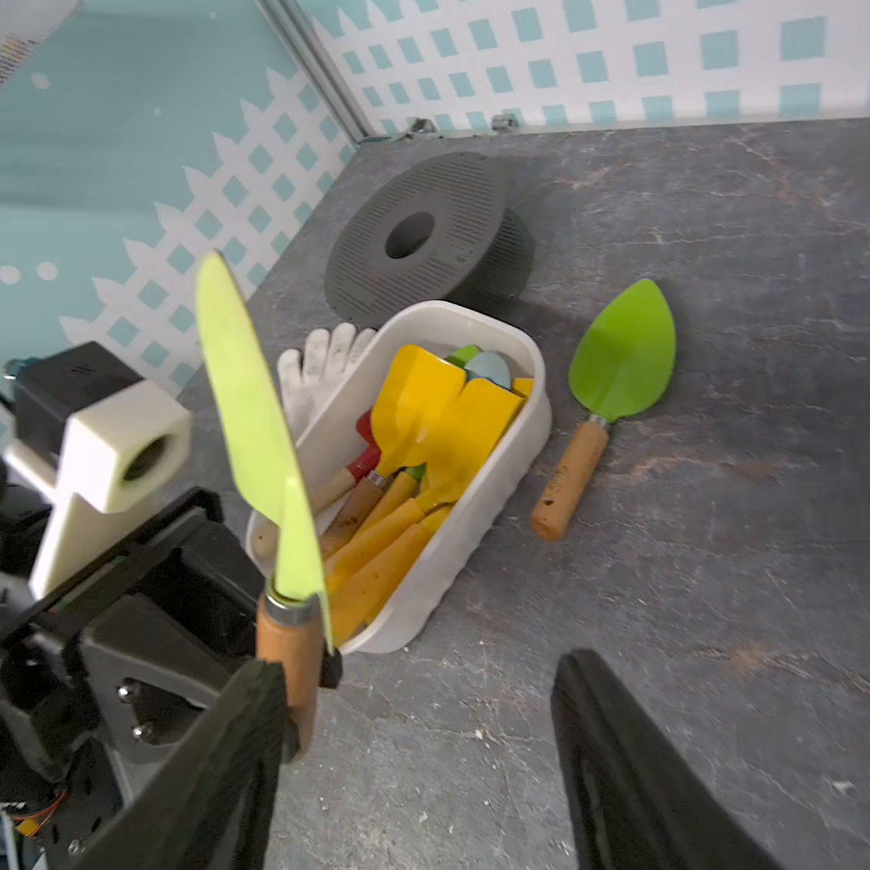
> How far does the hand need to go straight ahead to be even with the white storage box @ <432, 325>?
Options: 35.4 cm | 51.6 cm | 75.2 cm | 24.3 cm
35.4 cm
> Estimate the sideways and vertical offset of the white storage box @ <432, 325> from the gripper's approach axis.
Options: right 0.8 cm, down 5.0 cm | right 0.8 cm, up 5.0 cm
right 0.8 cm, down 5.0 cm
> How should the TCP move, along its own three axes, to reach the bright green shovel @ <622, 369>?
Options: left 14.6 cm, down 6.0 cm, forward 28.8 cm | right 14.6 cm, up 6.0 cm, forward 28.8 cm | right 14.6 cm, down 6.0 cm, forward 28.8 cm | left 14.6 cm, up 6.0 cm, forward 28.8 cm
right 14.6 cm, down 6.0 cm, forward 28.8 cm
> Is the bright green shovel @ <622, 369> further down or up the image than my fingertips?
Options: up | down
up
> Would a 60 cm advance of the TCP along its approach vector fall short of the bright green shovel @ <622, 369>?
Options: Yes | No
No
